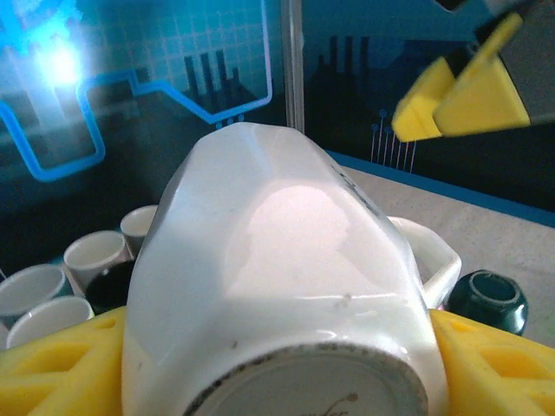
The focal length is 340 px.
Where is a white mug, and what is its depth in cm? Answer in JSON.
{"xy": [99, 250], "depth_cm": 50.0}
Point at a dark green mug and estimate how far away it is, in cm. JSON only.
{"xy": [488, 298], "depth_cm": 34.6}
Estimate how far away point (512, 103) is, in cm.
15.9
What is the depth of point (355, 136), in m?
0.908
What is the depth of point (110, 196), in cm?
69.6
